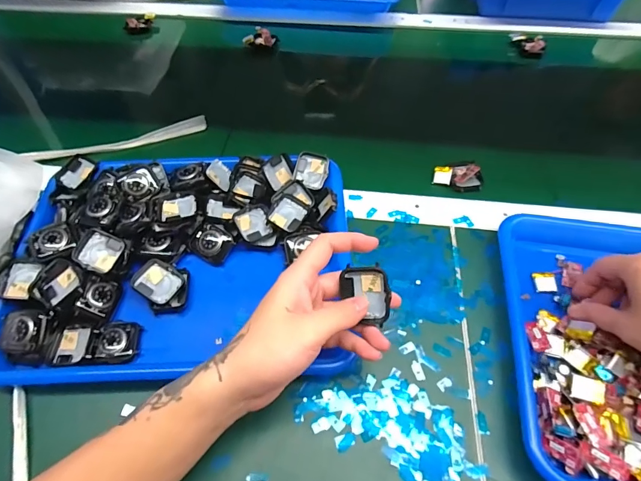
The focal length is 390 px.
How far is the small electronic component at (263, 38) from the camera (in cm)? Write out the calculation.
Edge pixels: (243, 39), (278, 42)
Actual span ≈ 6.1 cm
Apparent span = √((278 - 243)² + (42 - 39)²) = 35 px
Depth = focal length × actual span / apparent span = 390 × 6.1 / 35 = 68.0 cm
